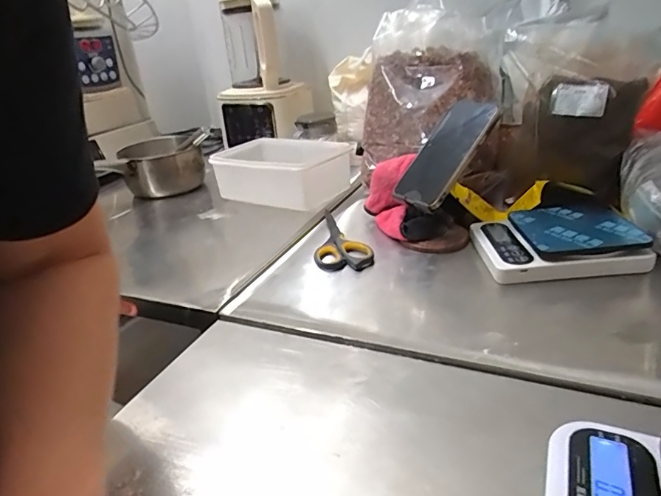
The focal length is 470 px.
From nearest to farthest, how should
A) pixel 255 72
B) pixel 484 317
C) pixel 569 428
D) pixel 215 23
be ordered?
1. pixel 569 428
2. pixel 484 317
3. pixel 255 72
4. pixel 215 23

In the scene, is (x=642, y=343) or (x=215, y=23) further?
(x=215, y=23)

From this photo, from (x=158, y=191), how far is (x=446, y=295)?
613 millimetres

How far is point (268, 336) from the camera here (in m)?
0.480

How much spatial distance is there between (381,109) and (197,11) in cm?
66.0

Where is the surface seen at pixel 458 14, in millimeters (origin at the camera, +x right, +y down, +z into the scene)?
(213, -387, 781)

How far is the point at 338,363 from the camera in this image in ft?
1.417

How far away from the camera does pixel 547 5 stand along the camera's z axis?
764 millimetres

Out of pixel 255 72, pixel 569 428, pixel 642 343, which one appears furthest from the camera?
pixel 255 72

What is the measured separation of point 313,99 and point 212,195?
13.66 inches

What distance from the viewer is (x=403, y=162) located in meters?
0.677

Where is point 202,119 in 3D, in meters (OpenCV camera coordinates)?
(-0.359, -0.361, 1.335)

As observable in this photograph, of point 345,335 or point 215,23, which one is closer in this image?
point 345,335

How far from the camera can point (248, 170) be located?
787 millimetres

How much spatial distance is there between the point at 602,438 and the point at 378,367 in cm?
18.0

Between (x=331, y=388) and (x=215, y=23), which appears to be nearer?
(x=331, y=388)

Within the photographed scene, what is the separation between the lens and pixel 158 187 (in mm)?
891

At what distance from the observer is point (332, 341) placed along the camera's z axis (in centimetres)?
46.0

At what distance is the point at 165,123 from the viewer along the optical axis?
1.366 m

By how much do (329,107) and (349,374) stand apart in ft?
2.744

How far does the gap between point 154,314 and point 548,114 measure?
0.562m

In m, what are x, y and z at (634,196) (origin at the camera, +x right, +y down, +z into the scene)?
(0.344, -0.058, 0.527)

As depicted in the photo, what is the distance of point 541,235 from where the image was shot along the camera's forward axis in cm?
54.6
